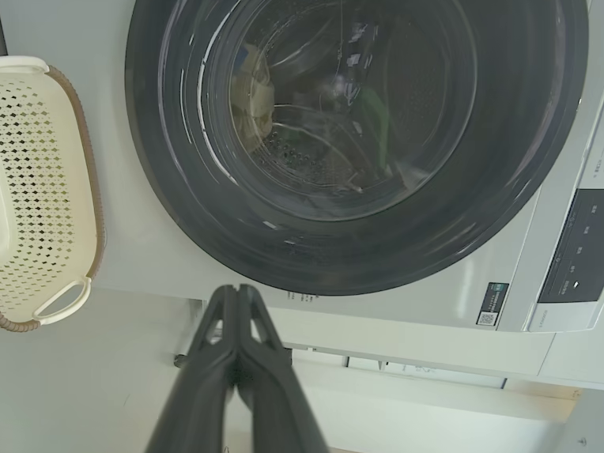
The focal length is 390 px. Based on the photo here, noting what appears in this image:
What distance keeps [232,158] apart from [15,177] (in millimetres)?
302

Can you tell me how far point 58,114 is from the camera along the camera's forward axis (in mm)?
437

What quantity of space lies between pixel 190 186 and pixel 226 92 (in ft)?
0.432

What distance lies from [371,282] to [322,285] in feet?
0.187

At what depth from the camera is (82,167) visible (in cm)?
47.2

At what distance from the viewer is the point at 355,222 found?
47.9cm

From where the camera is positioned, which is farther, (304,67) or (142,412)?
(142,412)

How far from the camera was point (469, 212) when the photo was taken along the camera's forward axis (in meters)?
0.449

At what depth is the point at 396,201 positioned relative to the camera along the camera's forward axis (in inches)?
18.70

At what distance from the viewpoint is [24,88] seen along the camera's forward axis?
0.396m

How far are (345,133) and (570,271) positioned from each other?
1.045ft

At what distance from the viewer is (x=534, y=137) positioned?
0.417 meters

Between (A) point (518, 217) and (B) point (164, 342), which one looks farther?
(B) point (164, 342)

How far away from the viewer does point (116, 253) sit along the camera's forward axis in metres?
0.533

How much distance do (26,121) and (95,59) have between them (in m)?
0.120

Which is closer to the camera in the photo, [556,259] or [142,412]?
[556,259]

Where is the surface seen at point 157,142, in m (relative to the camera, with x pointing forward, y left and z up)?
(0.434, 0.169, 0.099)

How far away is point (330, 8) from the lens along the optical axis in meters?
0.452

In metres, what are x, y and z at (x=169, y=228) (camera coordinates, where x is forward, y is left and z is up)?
(0.511, 0.183, -0.003)

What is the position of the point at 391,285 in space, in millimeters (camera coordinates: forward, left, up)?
(479, -105, -71)

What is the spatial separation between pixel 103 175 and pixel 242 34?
257 mm
